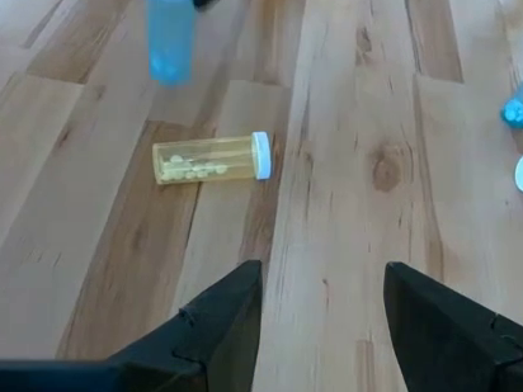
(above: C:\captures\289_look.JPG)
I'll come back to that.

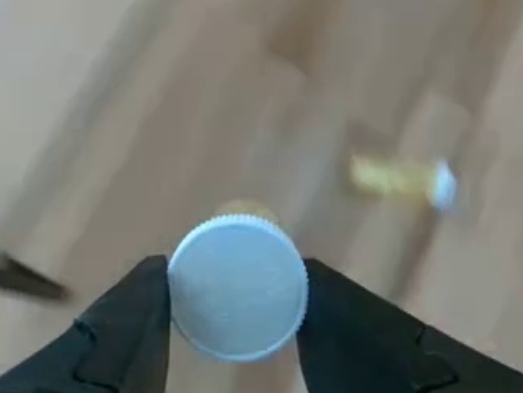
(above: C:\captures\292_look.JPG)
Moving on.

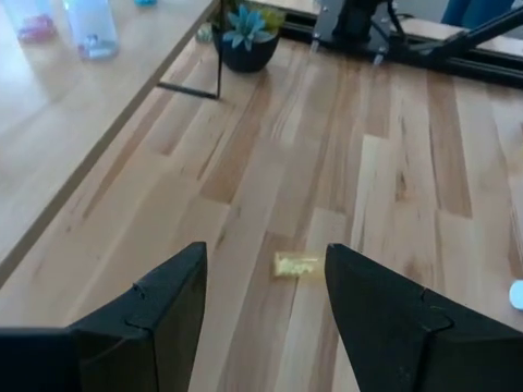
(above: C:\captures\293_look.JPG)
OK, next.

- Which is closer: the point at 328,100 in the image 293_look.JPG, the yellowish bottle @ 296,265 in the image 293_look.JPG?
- The yellowish bottle @ 296,265 in the image 293_look.JPG.
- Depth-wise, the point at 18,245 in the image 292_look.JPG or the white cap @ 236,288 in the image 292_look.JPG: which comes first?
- The white cap @ 236,288 in the image 292_look.JPG.
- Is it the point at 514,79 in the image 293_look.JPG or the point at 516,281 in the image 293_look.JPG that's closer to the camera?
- The point at 516,281 in the image 293_look.JPG.
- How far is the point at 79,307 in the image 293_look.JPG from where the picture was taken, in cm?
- 30.1 centimeters.
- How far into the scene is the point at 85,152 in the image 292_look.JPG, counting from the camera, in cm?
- 36.9 centimeters.
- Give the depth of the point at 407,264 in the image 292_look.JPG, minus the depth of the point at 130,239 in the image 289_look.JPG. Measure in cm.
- 15.4 centimeters.
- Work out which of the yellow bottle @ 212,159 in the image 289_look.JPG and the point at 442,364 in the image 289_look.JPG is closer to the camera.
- The point at 442,364 in the image 289_look.JPG.
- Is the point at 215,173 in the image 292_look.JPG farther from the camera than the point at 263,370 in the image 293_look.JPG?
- Yes.
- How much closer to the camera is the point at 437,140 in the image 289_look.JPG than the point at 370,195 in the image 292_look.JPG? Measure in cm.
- 10.5 centimeters.
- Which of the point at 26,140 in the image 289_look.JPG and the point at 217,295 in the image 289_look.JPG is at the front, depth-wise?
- The point at 217,295 in the image 289_look.JPG.
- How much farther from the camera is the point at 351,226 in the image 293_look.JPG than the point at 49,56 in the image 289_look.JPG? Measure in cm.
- 10.3 centimeters.
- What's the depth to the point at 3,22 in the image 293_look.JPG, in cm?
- 30.4 centimeters.
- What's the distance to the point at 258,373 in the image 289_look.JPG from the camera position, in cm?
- 19.2 centimeters.
